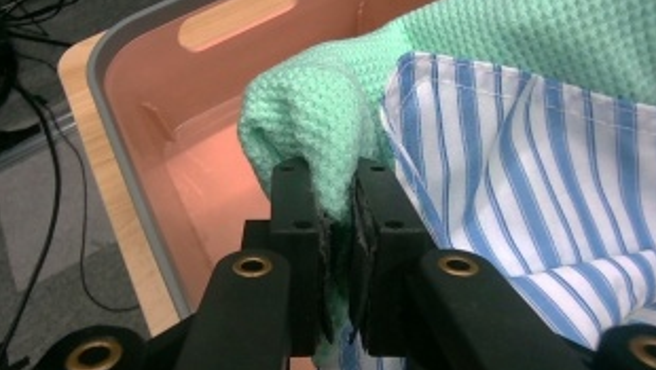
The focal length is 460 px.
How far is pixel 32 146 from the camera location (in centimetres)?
123.4

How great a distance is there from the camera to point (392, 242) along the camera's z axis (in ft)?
0.26

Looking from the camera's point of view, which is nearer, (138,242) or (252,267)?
(252,267)

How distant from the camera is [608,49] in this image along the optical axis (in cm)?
12.0

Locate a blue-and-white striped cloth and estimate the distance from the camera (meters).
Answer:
(570,191), 0.121 meters

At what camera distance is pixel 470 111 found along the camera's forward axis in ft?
0.41

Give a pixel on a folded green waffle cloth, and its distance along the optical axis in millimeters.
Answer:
(549, 13), 121 millimeters

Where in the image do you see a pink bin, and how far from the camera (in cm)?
(197, 151), 31.2 cm

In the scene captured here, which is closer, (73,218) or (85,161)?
(73,218)

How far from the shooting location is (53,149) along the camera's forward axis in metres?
1.22

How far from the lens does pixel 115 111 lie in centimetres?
24.2

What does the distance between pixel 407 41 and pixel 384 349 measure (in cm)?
8.8

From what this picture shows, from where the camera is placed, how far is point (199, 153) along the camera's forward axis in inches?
12.23

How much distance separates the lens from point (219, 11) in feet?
0.93

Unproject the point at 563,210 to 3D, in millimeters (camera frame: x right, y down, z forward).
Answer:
(59, 6, 118)

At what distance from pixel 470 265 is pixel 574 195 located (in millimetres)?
64

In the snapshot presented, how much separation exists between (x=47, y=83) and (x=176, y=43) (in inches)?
52.93

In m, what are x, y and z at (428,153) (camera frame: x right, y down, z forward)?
(0.025, -0.008, 0.119)

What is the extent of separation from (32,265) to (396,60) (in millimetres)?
1199

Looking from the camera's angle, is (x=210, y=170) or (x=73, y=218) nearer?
(x=210, y=170)
